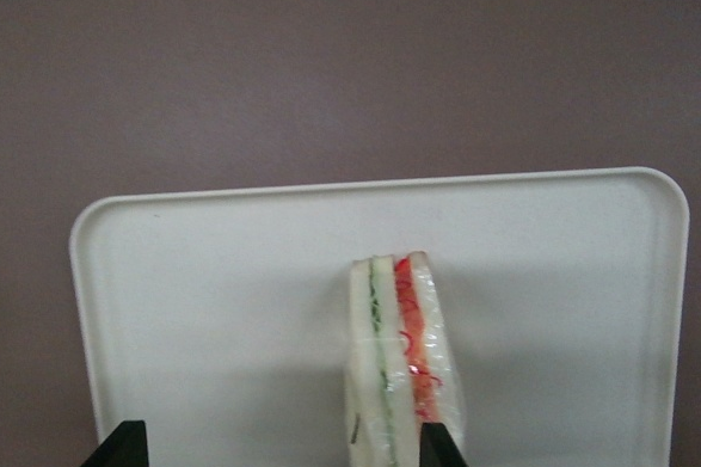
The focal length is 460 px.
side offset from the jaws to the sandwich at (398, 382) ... Right by 5.2 centimetres.
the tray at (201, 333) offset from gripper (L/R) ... Left by 6.7 centimetres.
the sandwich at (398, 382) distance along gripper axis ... 7.5 centimetres.
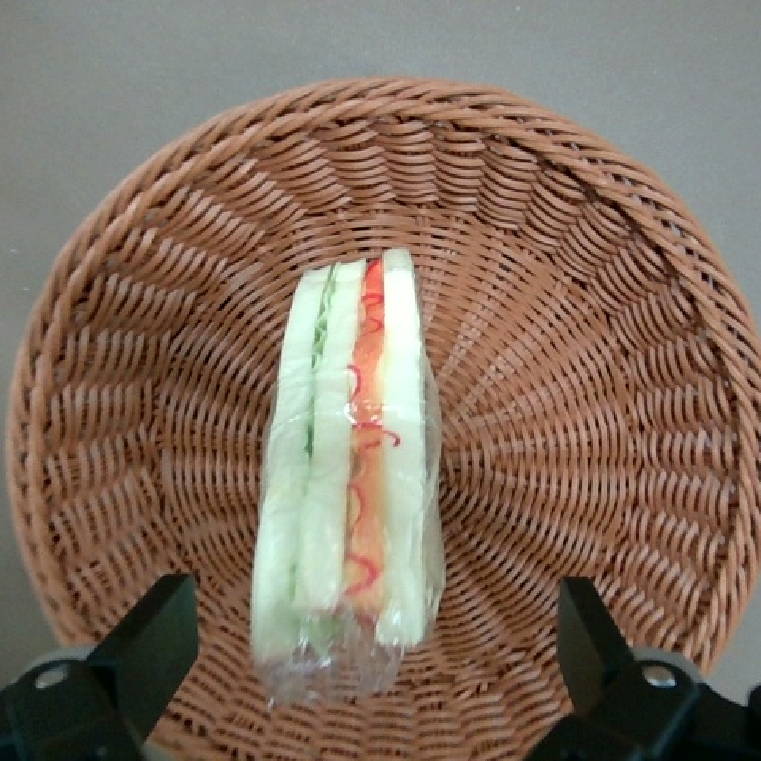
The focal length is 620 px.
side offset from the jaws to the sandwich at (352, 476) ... Left by 0.9 centimetres.
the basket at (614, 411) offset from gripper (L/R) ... Right by 9.5 centimetres.
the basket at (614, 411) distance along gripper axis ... 11.3 centimetres.
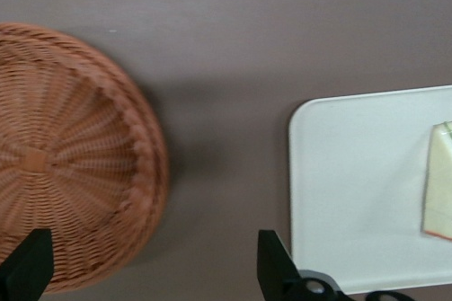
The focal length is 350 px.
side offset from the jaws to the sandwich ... Right by 31.8 centimetres.
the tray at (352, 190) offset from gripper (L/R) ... Right by 22.0 centimetres.
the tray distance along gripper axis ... 25.2 centimetres.
